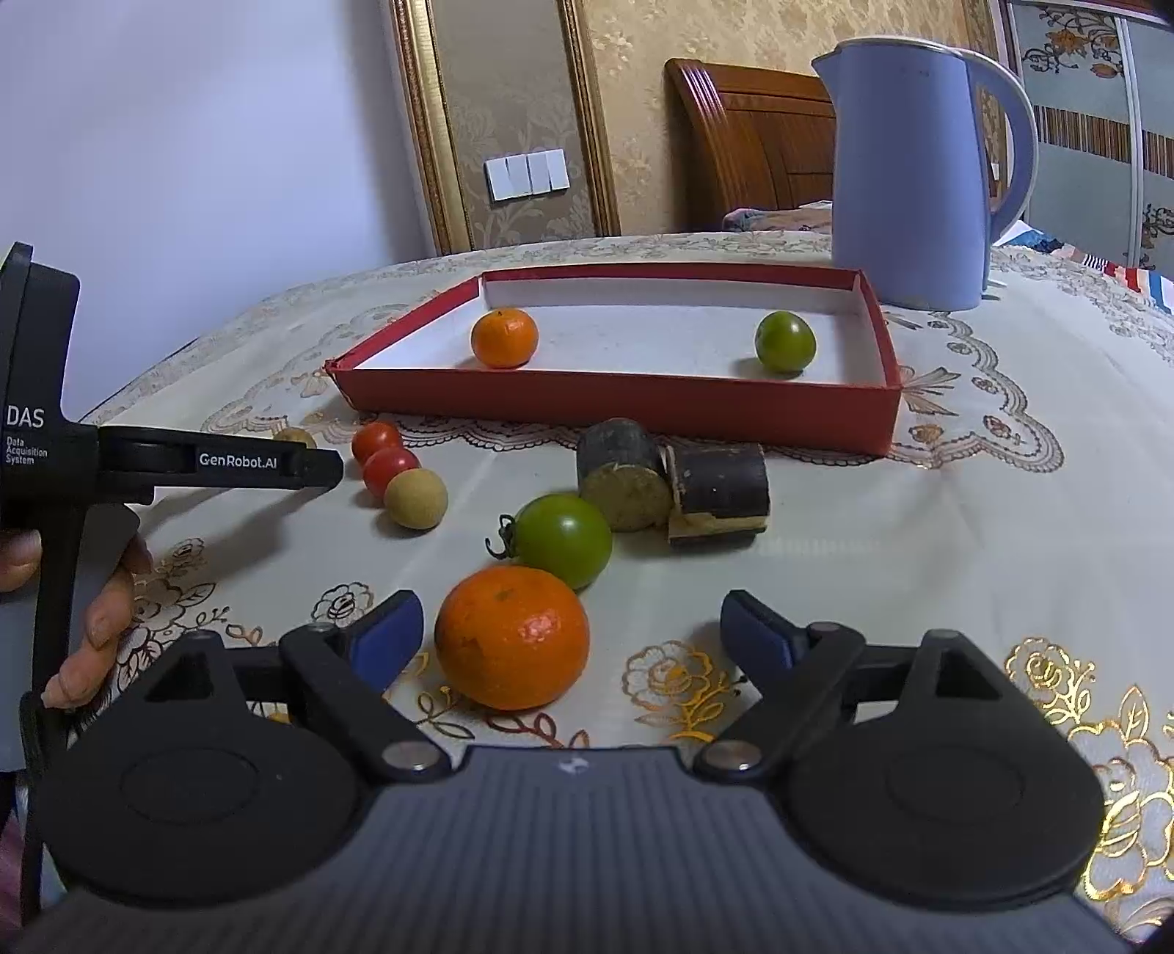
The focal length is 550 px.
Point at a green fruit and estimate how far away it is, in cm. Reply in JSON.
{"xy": [784, 339], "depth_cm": 26.9}
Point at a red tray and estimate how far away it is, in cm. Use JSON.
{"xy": [654, 343], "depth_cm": 34.5}
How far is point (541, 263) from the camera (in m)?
0.612
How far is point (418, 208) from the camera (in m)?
1.000
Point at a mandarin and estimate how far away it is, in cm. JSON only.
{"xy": [511, 627], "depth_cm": 13.2}
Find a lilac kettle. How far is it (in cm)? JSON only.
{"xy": [915, 220], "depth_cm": 33.6}
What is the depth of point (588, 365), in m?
0.333
